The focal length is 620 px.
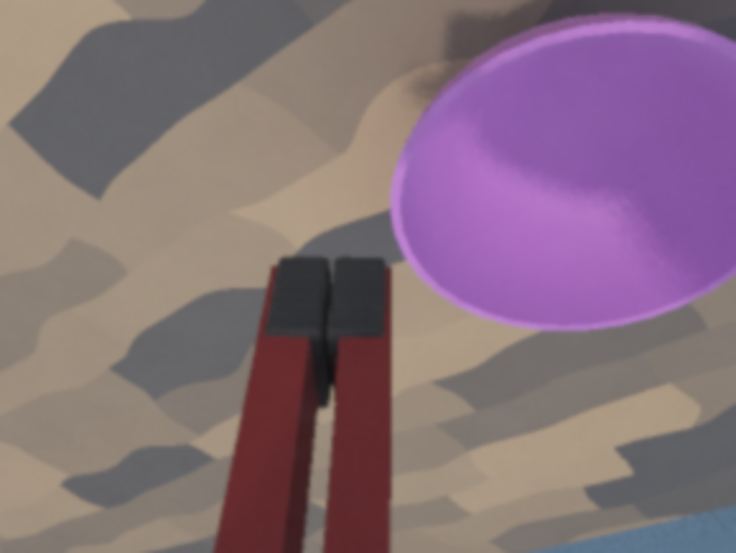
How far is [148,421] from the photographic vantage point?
41.1 centimetres

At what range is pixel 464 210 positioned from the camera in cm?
24.0

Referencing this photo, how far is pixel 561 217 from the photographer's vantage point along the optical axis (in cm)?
24.9

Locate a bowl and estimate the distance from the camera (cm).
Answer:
(599,172), 23.5 cm

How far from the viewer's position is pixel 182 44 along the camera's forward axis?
0.210 m

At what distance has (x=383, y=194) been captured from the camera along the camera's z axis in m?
0.257

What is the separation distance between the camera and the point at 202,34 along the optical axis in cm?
20.6
